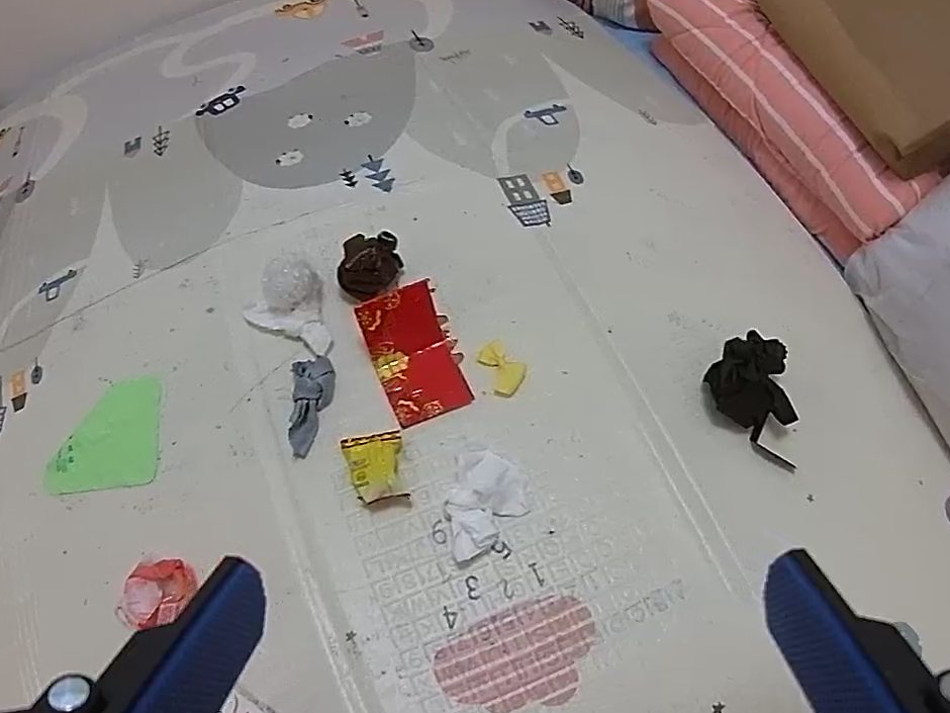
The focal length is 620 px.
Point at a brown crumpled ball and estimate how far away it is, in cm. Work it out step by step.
Pixel: (369, 264)
Edges: (337, 274), (400, 256)
Span in the image = sqrt((400 - 337)^2 + (274 - 256)^2) = 66 px
Physical span: about 7.8 cm
Distance = focal length * physical span / span in the image = 620 * 7.8 / 66 = 73.3 cm
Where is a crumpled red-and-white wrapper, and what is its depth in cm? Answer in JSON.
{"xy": [157, 593], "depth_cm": 52.3}
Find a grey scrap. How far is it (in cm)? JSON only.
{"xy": [310, 400], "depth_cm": 65.3}
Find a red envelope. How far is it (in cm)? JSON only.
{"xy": [414, 365], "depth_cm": 70.5}
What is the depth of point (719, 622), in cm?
58.0
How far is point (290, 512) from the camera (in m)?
0.619
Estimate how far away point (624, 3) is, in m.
1.060
